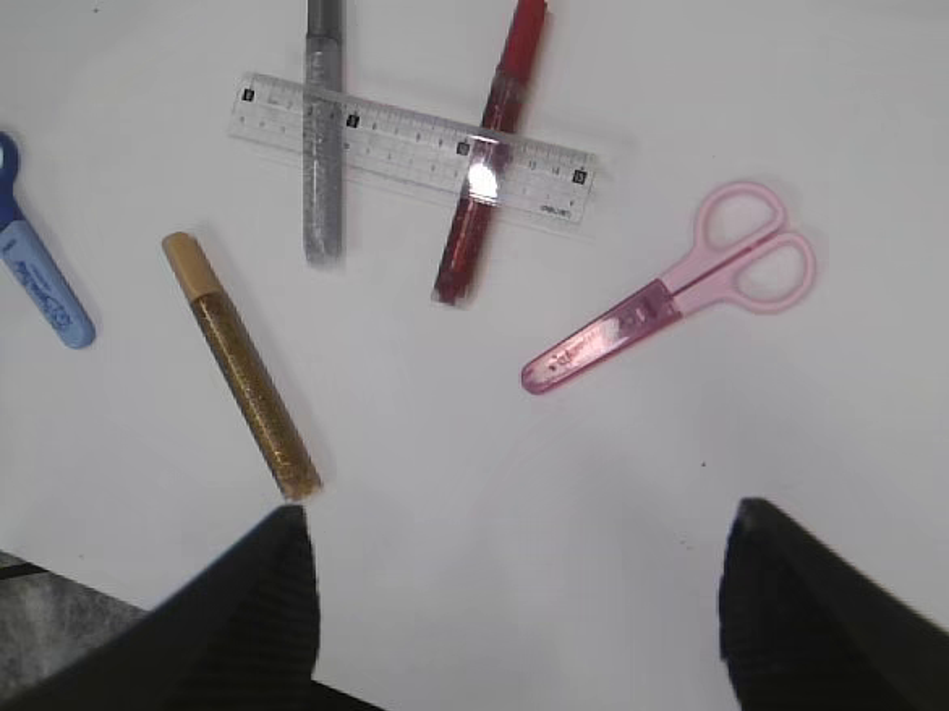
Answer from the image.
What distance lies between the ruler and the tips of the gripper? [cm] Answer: 24.4 cm
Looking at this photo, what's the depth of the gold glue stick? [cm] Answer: 33.9 cm
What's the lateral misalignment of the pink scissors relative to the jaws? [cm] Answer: Right: 7.8 cm
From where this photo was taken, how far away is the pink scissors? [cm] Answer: 31.4 cm
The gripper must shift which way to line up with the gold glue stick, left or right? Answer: Left
